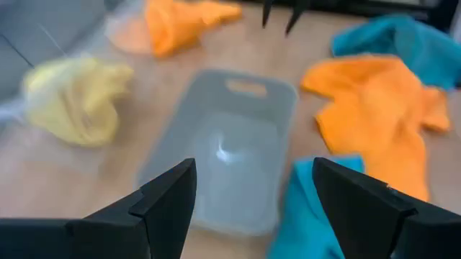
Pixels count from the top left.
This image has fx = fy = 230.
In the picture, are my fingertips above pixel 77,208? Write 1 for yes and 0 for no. 1
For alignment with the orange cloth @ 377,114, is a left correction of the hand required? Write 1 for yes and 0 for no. 0
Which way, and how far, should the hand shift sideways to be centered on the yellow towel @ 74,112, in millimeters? Left 220 millimeters
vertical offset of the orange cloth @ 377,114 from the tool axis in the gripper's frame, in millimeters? Down 33 millimeters
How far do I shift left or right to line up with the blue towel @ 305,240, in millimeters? Right 62 millimeters
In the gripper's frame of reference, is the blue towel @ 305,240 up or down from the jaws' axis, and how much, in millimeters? Down 125 millimeters
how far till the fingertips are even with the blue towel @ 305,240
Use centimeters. 8.3 centimeters
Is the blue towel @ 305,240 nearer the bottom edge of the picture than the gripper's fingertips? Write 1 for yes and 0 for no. 1
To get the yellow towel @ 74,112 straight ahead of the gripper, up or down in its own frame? Down
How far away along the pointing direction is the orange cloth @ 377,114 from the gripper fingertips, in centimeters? 22.0 centimeters
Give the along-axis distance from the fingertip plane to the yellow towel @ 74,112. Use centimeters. 19.9 centimeters
